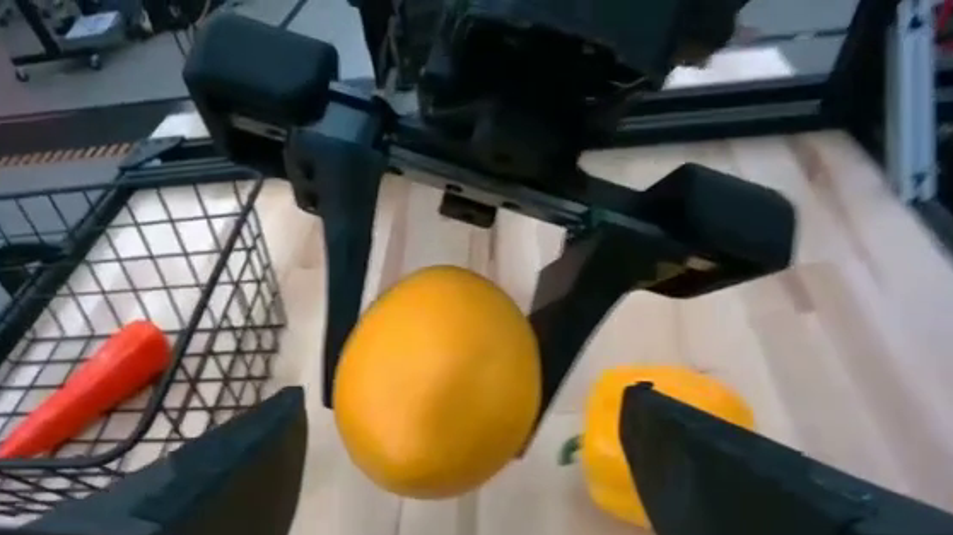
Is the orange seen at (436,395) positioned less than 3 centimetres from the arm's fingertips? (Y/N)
Y
